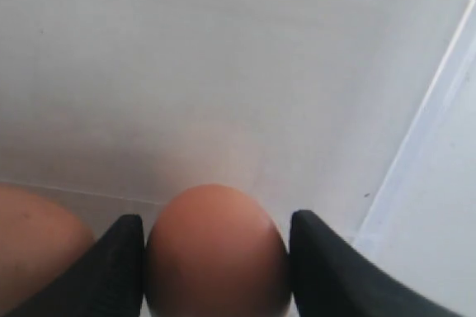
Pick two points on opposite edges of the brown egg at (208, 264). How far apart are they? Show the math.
Real span ≈ 3.8 cm
Endpoints: (147, 264), (287, 264)
Span in pixels = 287 − 147 = 140 px
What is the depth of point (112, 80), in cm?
12.2
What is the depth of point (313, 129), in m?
0.137
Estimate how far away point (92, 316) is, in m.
0.074
